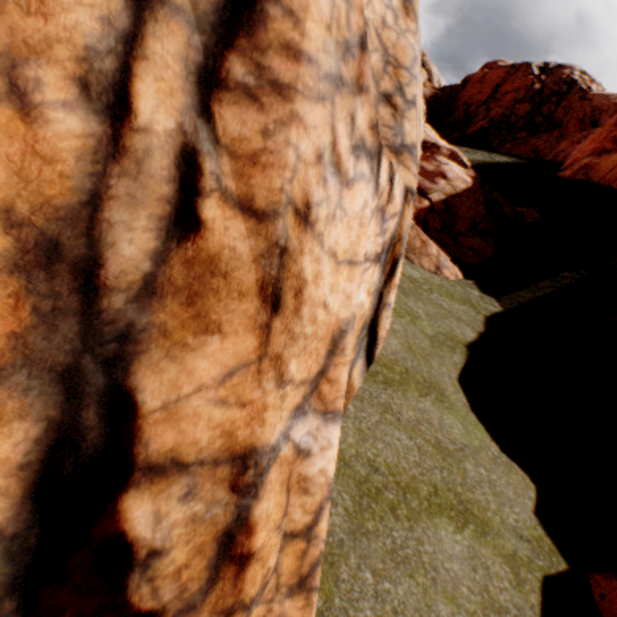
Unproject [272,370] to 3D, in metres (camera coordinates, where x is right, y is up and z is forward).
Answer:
(-0.31, -0.51, 4.26)

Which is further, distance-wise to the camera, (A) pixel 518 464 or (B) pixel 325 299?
(A) pixel 518 464

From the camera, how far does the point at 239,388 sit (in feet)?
13.2

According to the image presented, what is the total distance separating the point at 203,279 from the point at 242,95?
1338 mm

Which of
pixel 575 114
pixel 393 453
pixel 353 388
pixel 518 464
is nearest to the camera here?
pixel 353 388

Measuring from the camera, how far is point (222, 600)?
4.49 m

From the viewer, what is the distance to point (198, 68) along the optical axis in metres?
3.23

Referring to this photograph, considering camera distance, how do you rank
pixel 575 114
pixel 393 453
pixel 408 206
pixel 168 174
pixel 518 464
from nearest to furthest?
pixel 168 174
pixel 408 206
pixel 393 453
pixel 518 464
pixel 575 114

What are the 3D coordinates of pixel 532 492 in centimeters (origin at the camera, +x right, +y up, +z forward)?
(433, -355, 1052)

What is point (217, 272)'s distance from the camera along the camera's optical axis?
3.57 metres

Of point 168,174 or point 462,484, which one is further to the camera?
point 462,484

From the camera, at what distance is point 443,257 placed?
18432 mm

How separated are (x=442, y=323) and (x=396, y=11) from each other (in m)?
9.78

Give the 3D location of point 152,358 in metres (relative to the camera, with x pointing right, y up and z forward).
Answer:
(-1.06, -0.33, 3.41)

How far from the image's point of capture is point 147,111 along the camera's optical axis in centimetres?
296

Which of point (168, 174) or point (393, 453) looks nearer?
point (168, 174)

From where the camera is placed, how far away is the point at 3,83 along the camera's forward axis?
2376 mm

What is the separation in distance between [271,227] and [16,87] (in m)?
1.93

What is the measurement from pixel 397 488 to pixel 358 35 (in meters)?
6.77

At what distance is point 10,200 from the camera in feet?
8.36

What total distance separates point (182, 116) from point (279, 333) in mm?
1872

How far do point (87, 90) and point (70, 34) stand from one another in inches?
11.6

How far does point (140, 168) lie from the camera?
297 centimetres
